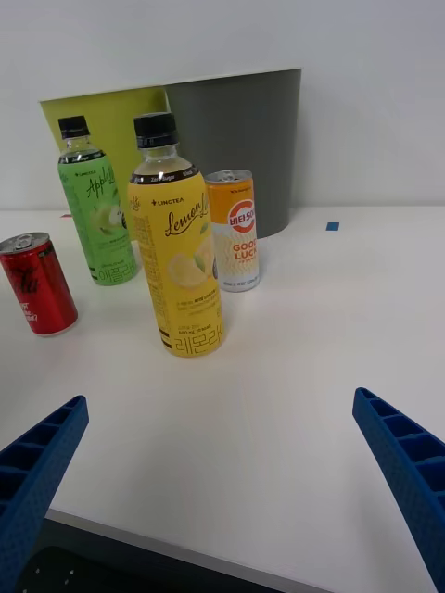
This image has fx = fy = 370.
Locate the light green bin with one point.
(112, 116)
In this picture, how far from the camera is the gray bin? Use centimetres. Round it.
Roughly 48 centimetres from the viewpoint.
